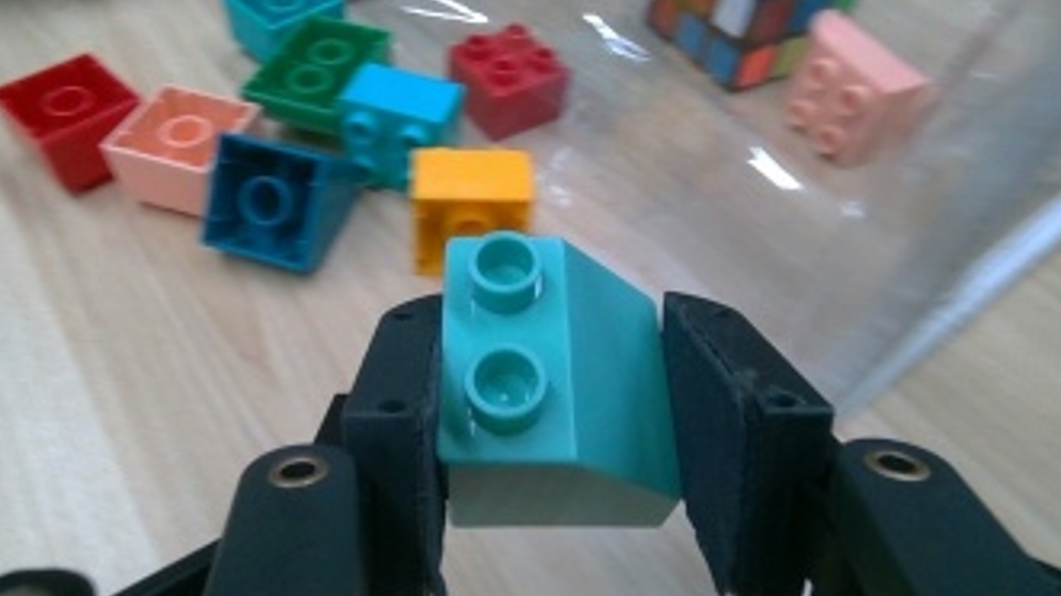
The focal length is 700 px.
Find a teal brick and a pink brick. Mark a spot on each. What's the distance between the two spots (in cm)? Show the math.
Teal brick: pixel (552, 405), depth ≈ 8.4 cm
Pink brick: pixel (860, 97), depth ≈ 22.7 cm
Difference across the image ≈ 13.7 cm
Depth difference = 22.7 - 8.4 = 14.3 cm
Total distance = sqrt(difference across the image^2 + depth difference^2) = sqrt(13.7^2 + 14.3^2) = 19.8 cm
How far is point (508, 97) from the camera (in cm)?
22.8
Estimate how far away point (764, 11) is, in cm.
24.3
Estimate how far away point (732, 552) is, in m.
0.077
